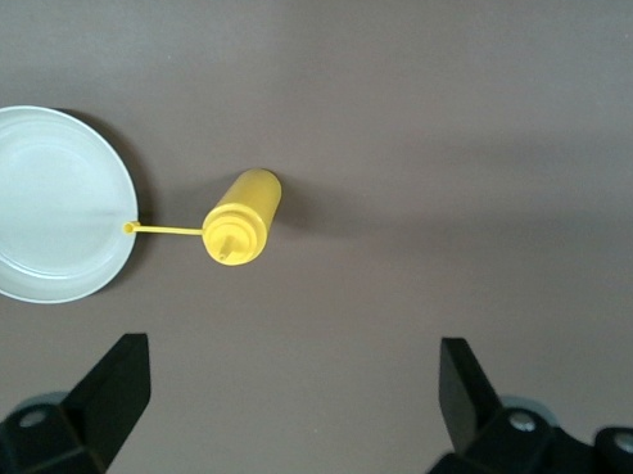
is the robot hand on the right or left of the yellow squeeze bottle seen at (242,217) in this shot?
Right.

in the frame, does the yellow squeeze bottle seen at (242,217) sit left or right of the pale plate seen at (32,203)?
Right.

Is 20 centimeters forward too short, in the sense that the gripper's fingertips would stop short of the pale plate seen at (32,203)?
Yes.

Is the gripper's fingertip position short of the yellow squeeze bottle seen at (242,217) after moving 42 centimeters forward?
No.

